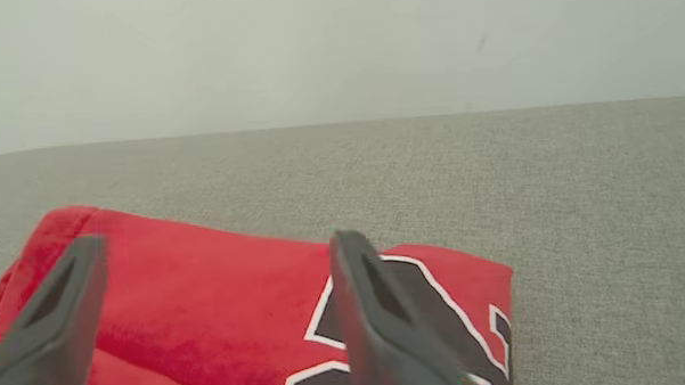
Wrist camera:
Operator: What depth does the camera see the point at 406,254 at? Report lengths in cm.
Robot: 21.9 centimeters.
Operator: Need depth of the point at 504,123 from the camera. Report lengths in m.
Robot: 0.399 meters.
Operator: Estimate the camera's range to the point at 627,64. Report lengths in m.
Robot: 0.537 meters.
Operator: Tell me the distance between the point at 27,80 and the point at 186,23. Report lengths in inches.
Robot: 11.0 inches.
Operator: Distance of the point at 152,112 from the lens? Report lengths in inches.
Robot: 27.1 inches.
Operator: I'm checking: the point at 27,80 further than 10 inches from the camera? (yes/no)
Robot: Yes.
